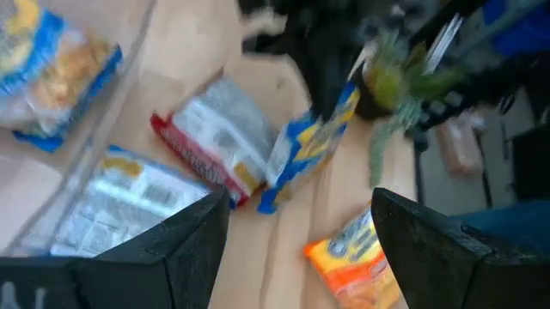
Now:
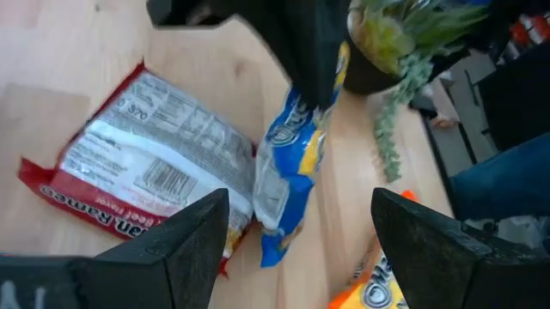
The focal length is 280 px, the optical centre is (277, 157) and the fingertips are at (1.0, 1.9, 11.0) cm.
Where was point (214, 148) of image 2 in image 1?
[255, 129]
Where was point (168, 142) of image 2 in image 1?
[230, 120]
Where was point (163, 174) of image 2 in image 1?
[223, 138]
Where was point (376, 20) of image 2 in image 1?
[384, 67]
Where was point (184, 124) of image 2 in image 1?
[240, 112]
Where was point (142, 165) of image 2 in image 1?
[213, 130]
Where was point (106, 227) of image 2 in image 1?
[187, 162]
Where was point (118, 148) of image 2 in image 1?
[202, 118]
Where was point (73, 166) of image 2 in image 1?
[178, 123]
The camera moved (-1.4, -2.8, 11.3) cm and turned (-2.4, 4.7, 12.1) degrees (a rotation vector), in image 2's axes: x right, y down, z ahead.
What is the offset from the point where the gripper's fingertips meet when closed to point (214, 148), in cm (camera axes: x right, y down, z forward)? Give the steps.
In image 1: (255, 129)
Lens distortion: small
With the camera's turn undone = (255, 129) rotated by (2.4, -4.7, -12.1) degrees = (225, 125)
Shift in y = 125 - 148 = -23 px
Pixels from centre = 125 - 157 = -32 px
Depth = (focal length * move down - pixels from centre * move ahead) / shift = (280 * (-2.8) - (-32) * 11.3) / (-23) = (-784 - (-361.6)) / (-23) = -422.4 / (-23) = 18.4 cm
Right of the camera = (x - centre x) * depth / focal length = (214 - 277) * 18.4 / 280 = -4.1 cm
Down from the camera = (y - centre y) * depth / focal length = (148 - 157) * 18.4 / 280 = -0.6 cm
From the fingertips = (right, down, depth) - fingertips = (-4.1, -0.6, 18.4) - (1.0, 1.9, 11.0) = (-5.1, -2.5, 7.4) cm
Between the fingers? no
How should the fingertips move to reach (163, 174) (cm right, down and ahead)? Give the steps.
In image 1: (223, 138)
Lens distortion: small
With the camera's turn undone = (223, 138) rotated by (2.4, -4.7, -12.1) degrees = (195, 140)
Shift in y = 140 - 174 = -34 px
Pixels from centre = 140 - 157 = -17 px
Depth = (focal length * move down - pixels from centre * move ahead) / shift = (280 * (-2.8) - (-17) * 11.3) / (-34) = (-784 - (-192.1)) / (-34) = -591.9 / (-34) = 17.4 cm
Right of the camera = (x - centre x) * depth / focal length = (163 - 277) * 17.4 / 280 = -7.1 cm
Down from the camera = (y - centre y) * depth / focal length = (174 - 157) * 17.4 / 280 = 1.1 cm
From the fingertips = (right, down, depth) - fingertips = (-7.1, 1.1, 17.4) - (1.0, 1.9, 11.0) = (-8.1, -0.8, 6.4) cm
Between the fingers? no
